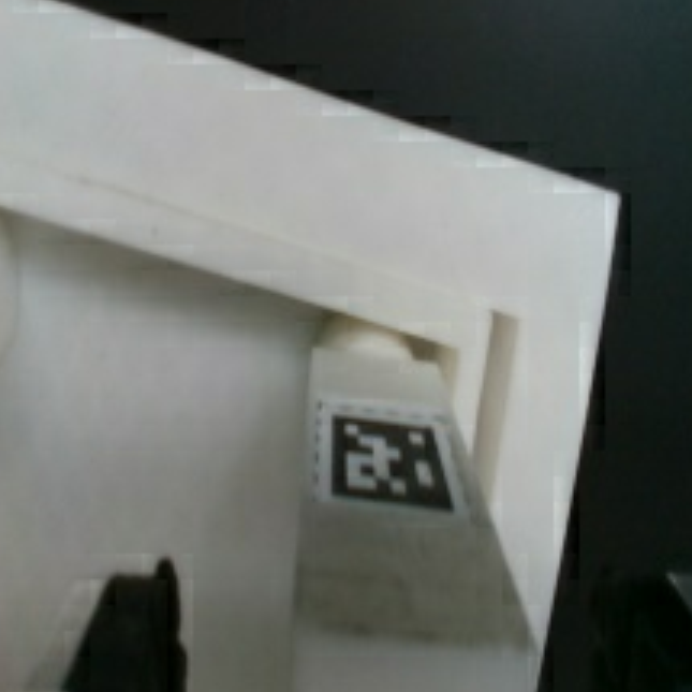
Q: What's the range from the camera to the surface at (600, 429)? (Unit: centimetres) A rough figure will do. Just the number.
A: 16
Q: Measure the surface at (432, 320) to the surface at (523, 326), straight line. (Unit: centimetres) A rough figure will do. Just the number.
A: 2
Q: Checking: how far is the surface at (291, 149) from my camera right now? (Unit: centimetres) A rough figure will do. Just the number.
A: 12
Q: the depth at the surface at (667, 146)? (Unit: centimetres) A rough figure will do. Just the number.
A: 15
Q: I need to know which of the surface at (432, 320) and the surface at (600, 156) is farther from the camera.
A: surface at (600, 156)
